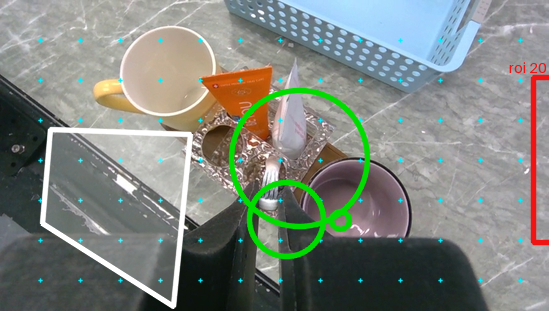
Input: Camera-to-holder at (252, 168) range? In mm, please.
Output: ~240 mm
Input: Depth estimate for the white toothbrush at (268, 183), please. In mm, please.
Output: ~138 mm
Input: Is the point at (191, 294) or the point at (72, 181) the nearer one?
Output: The point at (191, 294)
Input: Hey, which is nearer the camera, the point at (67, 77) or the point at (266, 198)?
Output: The point at (266, 198)
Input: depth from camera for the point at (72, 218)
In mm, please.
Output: ~339 mm
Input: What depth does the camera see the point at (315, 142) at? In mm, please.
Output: ~239 mm
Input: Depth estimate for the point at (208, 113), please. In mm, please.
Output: ~248 mm
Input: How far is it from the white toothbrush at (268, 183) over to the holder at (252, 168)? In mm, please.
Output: ~104 mm
